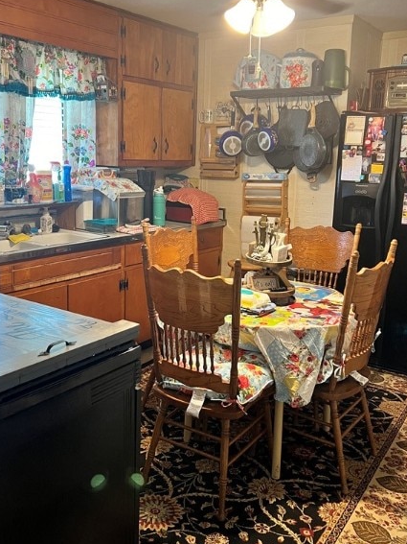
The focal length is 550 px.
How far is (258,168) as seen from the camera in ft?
15.1

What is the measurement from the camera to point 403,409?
331cm

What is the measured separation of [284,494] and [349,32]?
321 centimetres

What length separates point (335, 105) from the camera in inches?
163

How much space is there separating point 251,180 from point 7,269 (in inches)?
83.7

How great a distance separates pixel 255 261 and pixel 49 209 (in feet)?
6.15

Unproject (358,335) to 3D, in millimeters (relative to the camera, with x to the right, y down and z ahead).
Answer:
(698, 283, 2486)

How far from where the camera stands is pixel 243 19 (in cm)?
241

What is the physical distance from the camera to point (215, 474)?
8.46 ft

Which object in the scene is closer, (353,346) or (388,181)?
(353,346)

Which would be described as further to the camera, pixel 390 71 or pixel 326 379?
pixel 390 71

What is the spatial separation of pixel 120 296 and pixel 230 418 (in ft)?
5.53

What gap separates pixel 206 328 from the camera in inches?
84.1

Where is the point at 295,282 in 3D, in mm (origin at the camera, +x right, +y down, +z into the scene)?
(518, 58, 3096)

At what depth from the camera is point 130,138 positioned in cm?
410

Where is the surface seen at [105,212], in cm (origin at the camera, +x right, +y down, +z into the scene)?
(-71, -43, 390)

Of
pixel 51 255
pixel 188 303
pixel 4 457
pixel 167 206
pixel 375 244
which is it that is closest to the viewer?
pixel 4 457

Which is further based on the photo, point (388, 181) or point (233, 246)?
point (233, 246)

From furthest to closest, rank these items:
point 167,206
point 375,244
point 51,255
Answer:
point 167,206 > point 375,244 > point 51,255

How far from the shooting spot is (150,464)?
2508 mm

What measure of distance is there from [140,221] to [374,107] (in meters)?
1.88

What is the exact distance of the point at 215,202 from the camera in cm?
460

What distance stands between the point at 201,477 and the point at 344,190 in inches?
88.8
